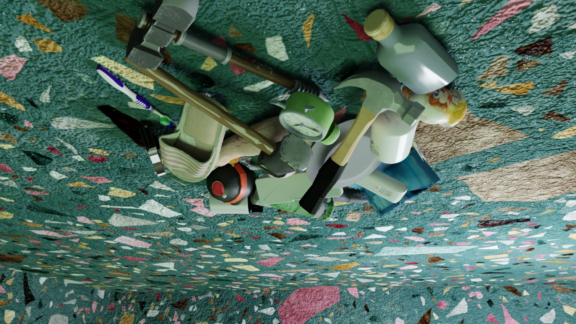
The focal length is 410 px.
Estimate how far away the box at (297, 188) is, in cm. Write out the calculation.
Opposite edges: (251, 200), (342, 189)
Real size across the line of sight ≈ 21.0 cm
Apparent size = √((342 − 251)² + (200 − 189)²) = 92 px
Depth = focal length × real size / apparent size = 410 × 21.0 / 92 = 93.6 cm
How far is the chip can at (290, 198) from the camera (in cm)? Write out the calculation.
Opposite edges: (255, 183), (333, 201)
Real size across the line of sight ≈ 20.9 cm
Apparent size = √((333 − 255)² + (201 − 183)²) = 80 px
Depth = focal length × real size / apparent size = 410 × 20.9 / 80 = 107.1 cm
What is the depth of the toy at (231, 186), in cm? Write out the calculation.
Opposite edges: (206, 180), (255, 180)
Real size across the line of sight ≈ 11.0 cm
Apparent size = 255 − 206 = 49 px
Depth = focal length × real size / apparent size = 410 × 11.0 / 49 = 92.0 cm
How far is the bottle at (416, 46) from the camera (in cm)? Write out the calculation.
Opposite edges: (370, 13), (443, 86)
Real size across the line of sight ≈ 14.2 cm
Apparent size = √((443 − 370)² + (86 − 13)²) = 103 px
Depth = focal length × real size / apparent size = 410 × 14.2 / 103 = 56.5 cm
